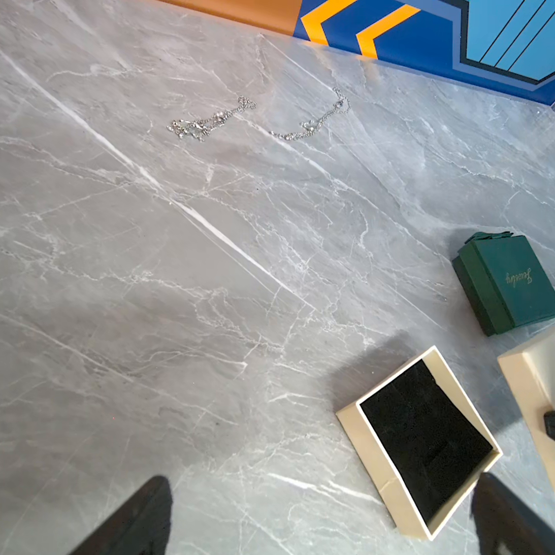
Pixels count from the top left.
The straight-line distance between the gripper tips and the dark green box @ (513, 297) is 0.286 metres.
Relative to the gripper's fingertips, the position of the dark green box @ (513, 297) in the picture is higher.
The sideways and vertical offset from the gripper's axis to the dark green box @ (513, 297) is 0.174 metres to the right and 0.053 metres down.
